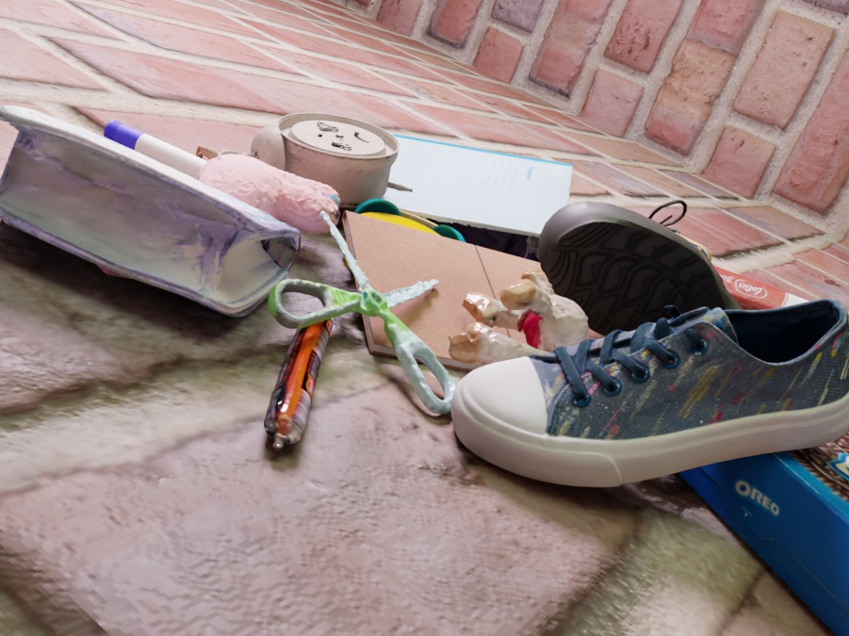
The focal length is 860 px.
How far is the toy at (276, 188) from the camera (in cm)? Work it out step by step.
Edge pixels: (210, 160), (338, 220)
Physical size: about 10.2 cm
Apparent size = sqrt((338 - 210)^2 + (220 - 160)^2) = 141 px
Depth = focal length * physical size / apparent size = 860 * 10.2 / 141 = 62.2 cm
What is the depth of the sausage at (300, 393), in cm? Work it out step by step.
Edge pixels: (310, 325), (277, 451)
Physical size: about 6.8 cm
Apparent size = sqrt((310 - 277)^2 + (451 - 325)^2) = 130 px
Depth = focal length * physical size / apparent size = 860 * 6.8 / 130 = 45.0 cm
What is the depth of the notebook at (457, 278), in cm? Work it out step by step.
Edge pixels: (345, 216), (539, 268)
Physical size: about 14.5 cm
Apparent size = sqrt((539 - 345)^2 + (268 - 216)^2) = 201 px
Depth = focal length * physical size / apparent size = 860 * 14.5 / 201 = 62.0 cm
